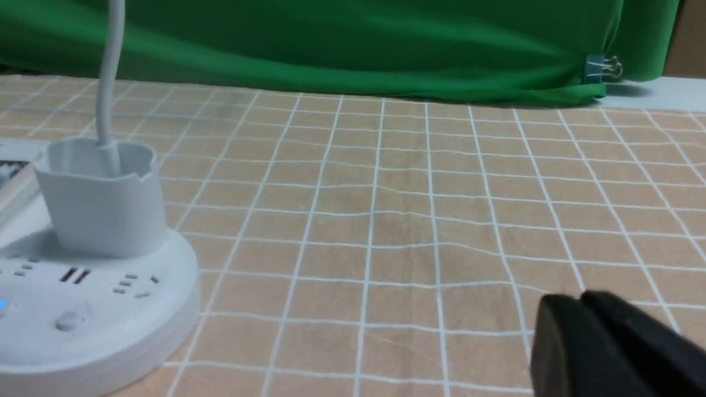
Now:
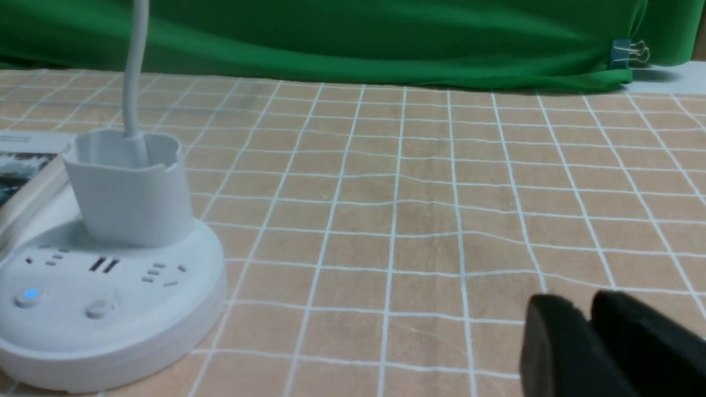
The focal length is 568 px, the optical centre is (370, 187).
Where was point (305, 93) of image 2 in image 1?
[283, 102]
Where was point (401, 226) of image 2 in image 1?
[378, 237]
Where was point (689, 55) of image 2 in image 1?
[660, 71]
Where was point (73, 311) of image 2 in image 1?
[41, 323]
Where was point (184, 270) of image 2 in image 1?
[157, 281]
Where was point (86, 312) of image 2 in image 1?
[56, 324]
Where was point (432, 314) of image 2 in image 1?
[408, 325]
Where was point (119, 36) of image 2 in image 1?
[95, 42]
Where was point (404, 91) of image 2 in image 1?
[382, 103]
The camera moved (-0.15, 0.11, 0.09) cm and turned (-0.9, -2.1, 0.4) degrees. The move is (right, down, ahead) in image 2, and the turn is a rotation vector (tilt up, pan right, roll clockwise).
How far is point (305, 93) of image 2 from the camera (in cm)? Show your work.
Match in image 1: (283, 102)
Lens distortion: small
Corrected for the turn = (283, 102) rotated by (0.9, 2.1, -0.4) degrees = (303, 94)
Parallax in x = 303 − 305 = -2 px, too small to triangulate
Depth by eye ≈ 60.7 cm
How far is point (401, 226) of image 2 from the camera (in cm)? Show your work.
Match in image 1: (378, 237)
Lens distortion: small
Corrected for the turn = (378, 237) rotated by (0.9, 2.1, -0.4) degrees = (399, 228)
Parallax in x = 399 − 401 = -2 px, too small to triangulate
Depth by eye ≈ 40.7 cm
